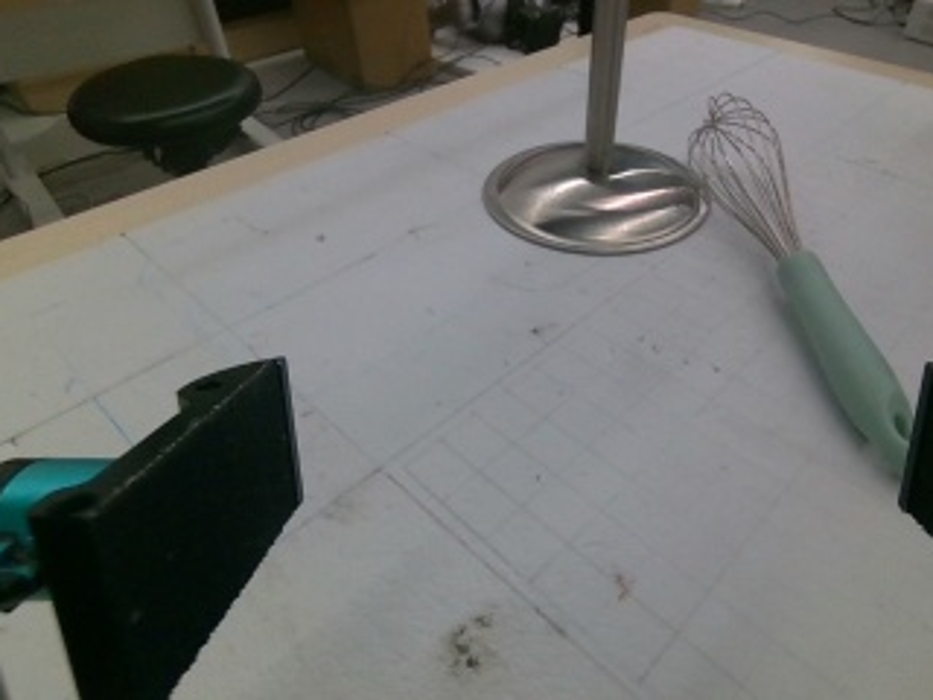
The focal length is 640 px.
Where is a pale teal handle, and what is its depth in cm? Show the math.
Pixel: (852, 360)
Opposite edges: (826, 374), (874, 347)
Size in pixels = sqrt((874 - 826)**2 + (374 - 347)**2) = 55 px
Real size ~ 2.3 cm
Depth = focal length * real size / size in pixels = 640 * 2.3 / 55 = 26.8 cm
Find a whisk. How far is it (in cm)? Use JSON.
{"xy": [736, 156], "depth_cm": 46.5}
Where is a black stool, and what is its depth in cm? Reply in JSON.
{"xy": [164, 106], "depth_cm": 102.9}
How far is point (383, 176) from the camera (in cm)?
44.0
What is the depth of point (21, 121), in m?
1.772
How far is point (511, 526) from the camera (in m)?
0.237
